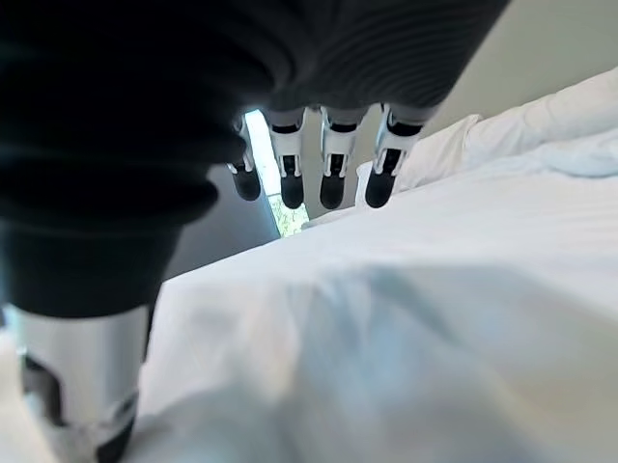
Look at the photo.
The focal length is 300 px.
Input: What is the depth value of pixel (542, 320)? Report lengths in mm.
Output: Approximately 137 millimeters
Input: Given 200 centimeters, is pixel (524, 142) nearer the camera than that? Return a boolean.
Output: True
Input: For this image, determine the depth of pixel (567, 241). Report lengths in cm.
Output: Approximately 21.8 centimeters
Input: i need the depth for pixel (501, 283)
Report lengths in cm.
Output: Approximately 18.1 centimeters
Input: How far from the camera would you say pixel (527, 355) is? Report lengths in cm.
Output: Approximately 11.8 centimeters
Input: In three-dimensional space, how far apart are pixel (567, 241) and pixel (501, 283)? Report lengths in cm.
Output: Approximately 8.6 centimeters
